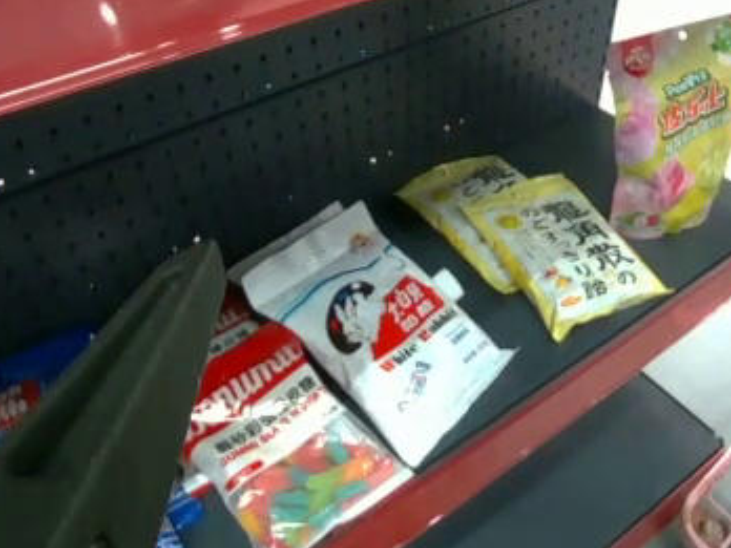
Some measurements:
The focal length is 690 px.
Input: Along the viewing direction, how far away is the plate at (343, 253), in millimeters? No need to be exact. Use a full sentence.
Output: I can't tell, because I don't see any plate.
Input: Give a pixel on any snack bags, and its distance along the optical axis in millimeters.
Output: (381, 330), 568 mm
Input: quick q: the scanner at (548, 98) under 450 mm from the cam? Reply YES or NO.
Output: No scanner in view, so I can't say.
